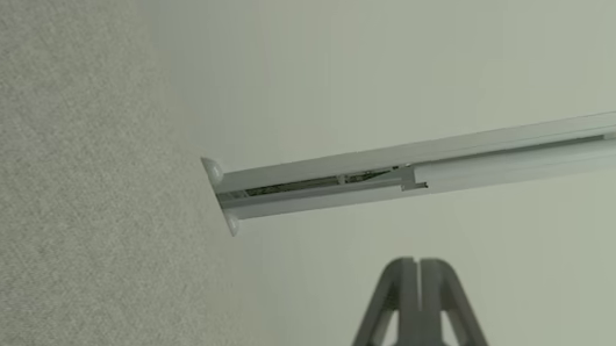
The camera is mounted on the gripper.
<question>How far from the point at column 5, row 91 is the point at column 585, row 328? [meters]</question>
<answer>0.805 m</answer>
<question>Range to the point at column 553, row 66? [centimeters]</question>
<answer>Approximately 66.3 cm.</answer>
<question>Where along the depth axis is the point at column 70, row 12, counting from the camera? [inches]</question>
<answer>Roughly 11.9 in.</answer>
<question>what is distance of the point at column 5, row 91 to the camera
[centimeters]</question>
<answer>I'd say 24.4 cm.</answer>
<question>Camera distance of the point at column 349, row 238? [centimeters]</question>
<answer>About 79.9 cm from the camera.</answer>
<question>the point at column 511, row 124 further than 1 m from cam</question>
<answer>no</answer>
